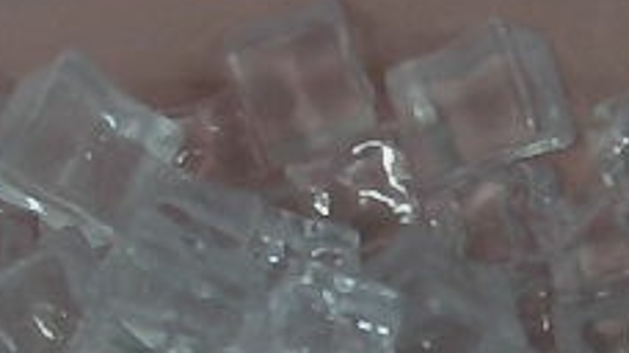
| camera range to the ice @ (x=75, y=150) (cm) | 20.9 |
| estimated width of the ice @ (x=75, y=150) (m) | 0.025 |
